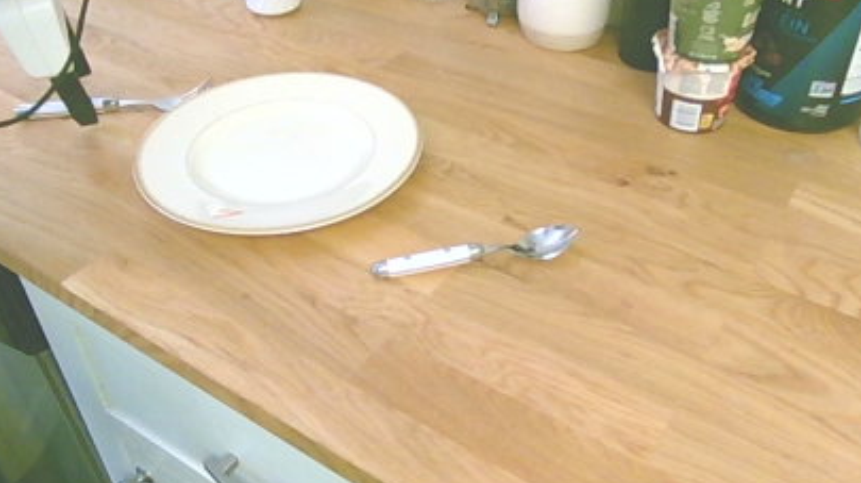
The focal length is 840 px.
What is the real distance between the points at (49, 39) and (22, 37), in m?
0.020
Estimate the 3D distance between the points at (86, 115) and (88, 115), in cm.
0.2
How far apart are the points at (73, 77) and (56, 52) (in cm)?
6.9
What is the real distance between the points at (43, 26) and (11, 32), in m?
0.024
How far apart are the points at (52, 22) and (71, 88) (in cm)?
10.1
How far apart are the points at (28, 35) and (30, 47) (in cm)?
1.1
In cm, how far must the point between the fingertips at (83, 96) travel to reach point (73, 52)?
4.8
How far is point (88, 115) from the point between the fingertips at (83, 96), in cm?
5.0
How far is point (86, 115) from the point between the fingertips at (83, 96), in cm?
5.0
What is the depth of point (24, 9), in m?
0.665
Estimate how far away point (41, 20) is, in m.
0.672
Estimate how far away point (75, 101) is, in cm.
77.9
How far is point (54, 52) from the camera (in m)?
0.690
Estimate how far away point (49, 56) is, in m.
0.691
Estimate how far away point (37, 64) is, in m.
0.691
